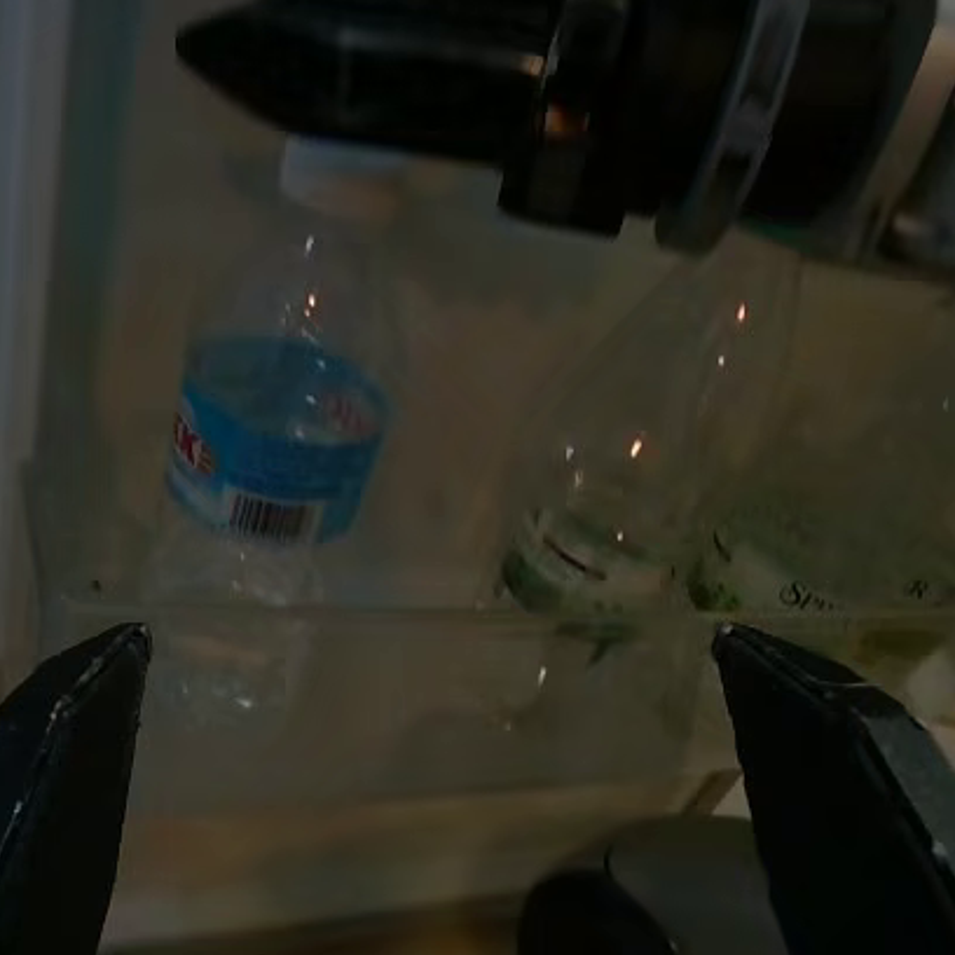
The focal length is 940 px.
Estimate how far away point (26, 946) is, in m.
0.070
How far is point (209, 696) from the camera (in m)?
0.306
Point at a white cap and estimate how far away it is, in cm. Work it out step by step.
Location: (338, 179)
Edge pixels: (282, 168), (398, 189)
Apparent size = √((398 - 282)² + (189 - 168)²) = 118 px
True size ≈ 2.8 cm
Distance from the camera = focal length · true size / apparent size = 940 · 2.8 / 118 = 22.3 cm
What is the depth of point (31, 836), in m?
0.072
